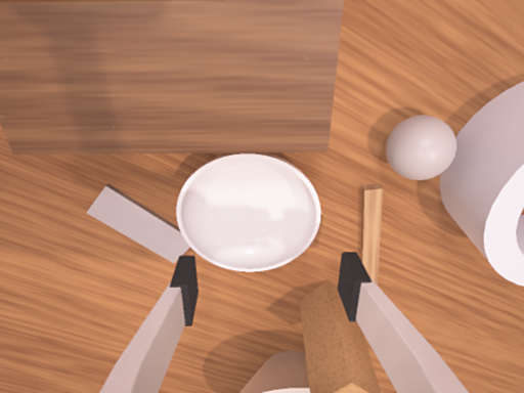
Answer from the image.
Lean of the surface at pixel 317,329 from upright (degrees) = 0
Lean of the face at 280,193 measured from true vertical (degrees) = 90
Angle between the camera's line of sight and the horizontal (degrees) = 58
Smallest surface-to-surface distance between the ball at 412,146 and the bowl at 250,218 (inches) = 1.6
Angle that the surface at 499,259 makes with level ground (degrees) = 0
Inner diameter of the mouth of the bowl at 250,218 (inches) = 3.0
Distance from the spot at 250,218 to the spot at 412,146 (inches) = 4.0
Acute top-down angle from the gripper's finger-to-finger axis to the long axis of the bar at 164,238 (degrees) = 41
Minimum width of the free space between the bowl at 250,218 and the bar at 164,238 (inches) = 0.5
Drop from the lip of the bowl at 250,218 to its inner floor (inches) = 0.6
